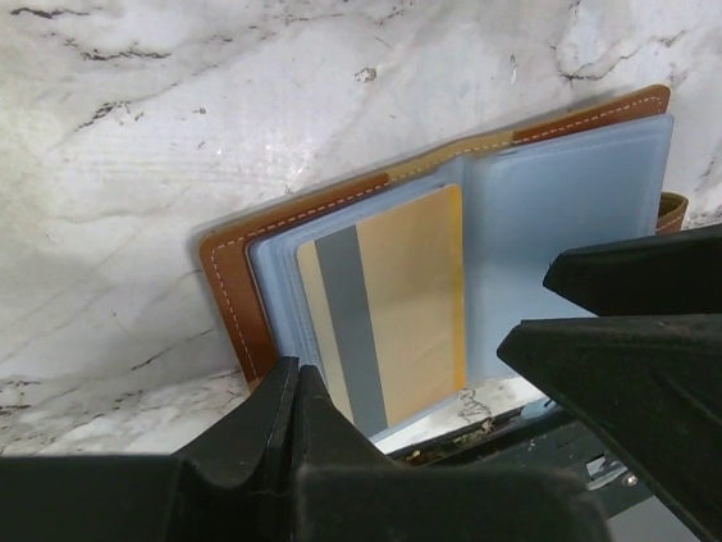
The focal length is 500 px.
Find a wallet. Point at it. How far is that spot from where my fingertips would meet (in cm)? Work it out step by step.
Where the fingertips would meet: at (294, 377), depth ≈ 14.9 cm
Wallet: at (391, 276), depth ≈ 15.3 cm
Forward = object depth - fingertip depth = 15.3 - 14.9 = 0.4 cm
Right of the fingertips ≈ 2.9 cm
Down from the fingertips ≈ -3.0 cm
Total distance = sqrt(forward^2 + right^2 + down^2) = sqrt(0.4^2 + 2.9^2 + (-3.0)^2) = 4.2 cm
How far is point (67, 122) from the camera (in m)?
0.108
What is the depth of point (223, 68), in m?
0.116
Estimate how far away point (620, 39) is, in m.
0.160
